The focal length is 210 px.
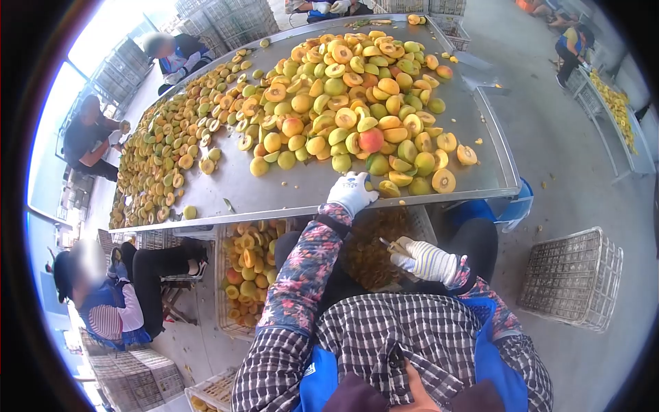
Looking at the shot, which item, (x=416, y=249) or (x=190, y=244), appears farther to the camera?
(x=190, y=244)

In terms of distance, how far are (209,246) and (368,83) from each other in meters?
1.146

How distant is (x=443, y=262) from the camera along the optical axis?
14.02 inches

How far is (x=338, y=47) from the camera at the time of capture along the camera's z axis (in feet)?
1.817

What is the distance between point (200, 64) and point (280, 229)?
156.9cm

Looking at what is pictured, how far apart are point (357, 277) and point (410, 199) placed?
493 millimetres

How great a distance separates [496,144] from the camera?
21.31 inches

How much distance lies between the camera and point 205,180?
0.671 metres

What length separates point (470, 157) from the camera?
0.521 m

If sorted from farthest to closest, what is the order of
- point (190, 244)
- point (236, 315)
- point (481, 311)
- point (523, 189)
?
point (190, 244)
point (236, 315)
point (523, 189)
point (481, 311)

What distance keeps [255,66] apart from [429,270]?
117.1cm

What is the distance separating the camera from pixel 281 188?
60.5cm

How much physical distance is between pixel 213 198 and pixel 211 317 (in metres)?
0.801

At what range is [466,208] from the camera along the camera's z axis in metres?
0.717

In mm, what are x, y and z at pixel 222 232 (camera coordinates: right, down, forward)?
(-539, 84, 771)

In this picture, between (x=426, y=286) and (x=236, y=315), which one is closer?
(x=426, y=286)

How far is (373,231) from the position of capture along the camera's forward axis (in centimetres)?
91.1

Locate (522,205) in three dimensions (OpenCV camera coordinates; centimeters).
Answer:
(71.2, -3.2, 65.0)

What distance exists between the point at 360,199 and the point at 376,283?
1.723 feet

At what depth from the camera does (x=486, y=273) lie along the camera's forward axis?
0.422 m

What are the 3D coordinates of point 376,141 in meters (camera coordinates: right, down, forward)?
(0.071, -0.185, 0.524)

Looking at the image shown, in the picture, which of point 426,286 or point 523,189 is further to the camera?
point 523,189

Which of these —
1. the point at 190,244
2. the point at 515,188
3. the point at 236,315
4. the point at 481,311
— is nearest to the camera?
the point at 481,311
